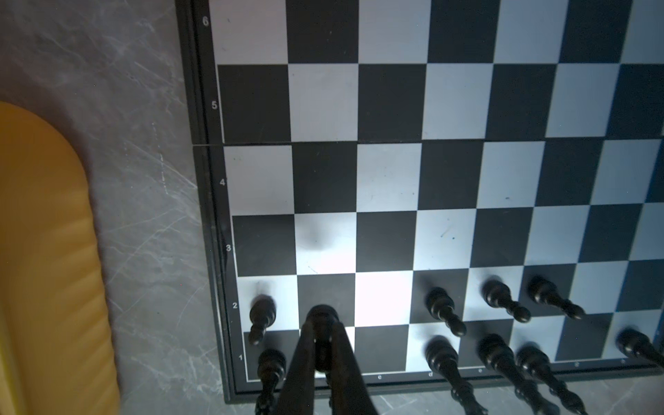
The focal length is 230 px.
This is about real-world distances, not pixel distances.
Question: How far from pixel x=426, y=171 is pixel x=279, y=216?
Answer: Around 8.7 cm.

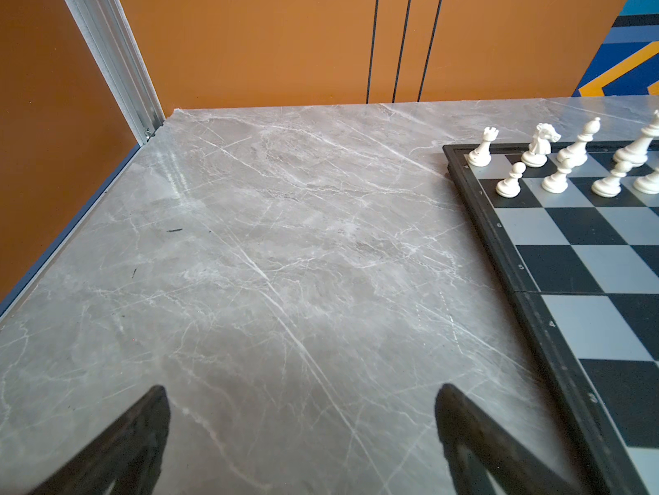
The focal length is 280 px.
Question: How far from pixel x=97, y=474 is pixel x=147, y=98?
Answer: Around 47.5 cm.

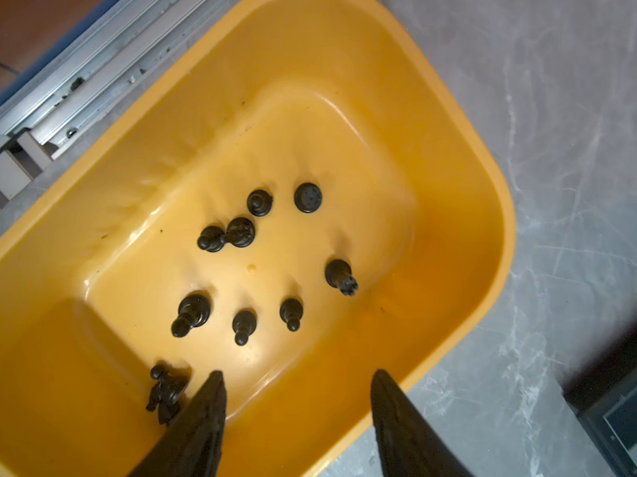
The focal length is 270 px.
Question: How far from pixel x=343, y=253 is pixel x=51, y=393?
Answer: Around 17.8 cm.

